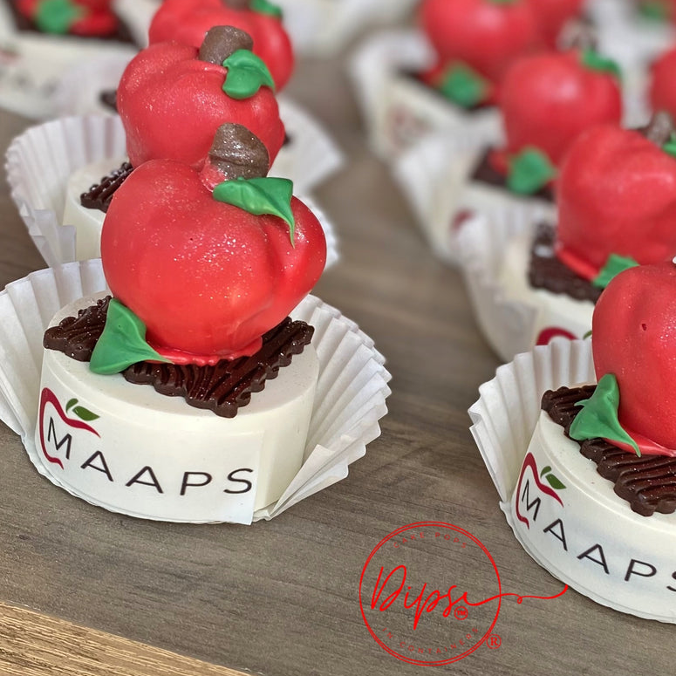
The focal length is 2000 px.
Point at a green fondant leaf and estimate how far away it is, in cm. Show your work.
Location: (260, 198)
Opposite edges: (217, 184), (290, 208)
Size in the image = √((290 − 217)² + (208 − 184)²) = 77 px
True size ≈ 1.2 cm
Depth = focal length × true size / size in the image = 2000 × 1.2 / 77 = 31.2 cm
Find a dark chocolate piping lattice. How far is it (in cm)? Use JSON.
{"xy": [675, 473], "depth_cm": 33.4}
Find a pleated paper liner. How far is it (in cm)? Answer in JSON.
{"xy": [44, 294], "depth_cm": 35.5}
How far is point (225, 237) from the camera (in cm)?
31.5
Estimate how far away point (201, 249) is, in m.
0.315
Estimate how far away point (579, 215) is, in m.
0.399
